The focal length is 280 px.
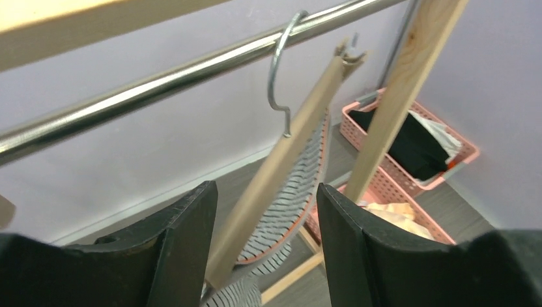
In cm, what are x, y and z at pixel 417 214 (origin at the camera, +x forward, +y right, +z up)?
(60.1, 31.5, -13.0)

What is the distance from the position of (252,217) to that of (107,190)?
1.854 feet

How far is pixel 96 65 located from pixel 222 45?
0.204 m

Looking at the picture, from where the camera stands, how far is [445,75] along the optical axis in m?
0.690

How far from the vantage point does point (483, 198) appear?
2.364ft

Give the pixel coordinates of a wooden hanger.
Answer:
(281, 167)

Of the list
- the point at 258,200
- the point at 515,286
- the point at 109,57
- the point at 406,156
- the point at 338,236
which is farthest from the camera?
the point at 406,156

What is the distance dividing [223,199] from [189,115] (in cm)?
22.9

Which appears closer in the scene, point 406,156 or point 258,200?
point 258,200

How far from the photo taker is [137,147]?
56.9cm

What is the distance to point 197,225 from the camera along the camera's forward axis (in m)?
0.111

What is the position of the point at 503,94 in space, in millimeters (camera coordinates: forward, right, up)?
(596, 495, 126)

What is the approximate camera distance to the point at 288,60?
0.604 meters

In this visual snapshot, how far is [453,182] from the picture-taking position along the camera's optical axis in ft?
2.384

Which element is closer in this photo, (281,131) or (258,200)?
(258,200)

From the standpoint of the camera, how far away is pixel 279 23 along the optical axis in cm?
52.8

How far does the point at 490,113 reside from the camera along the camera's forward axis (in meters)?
0.632

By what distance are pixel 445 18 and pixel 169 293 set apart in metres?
0.218
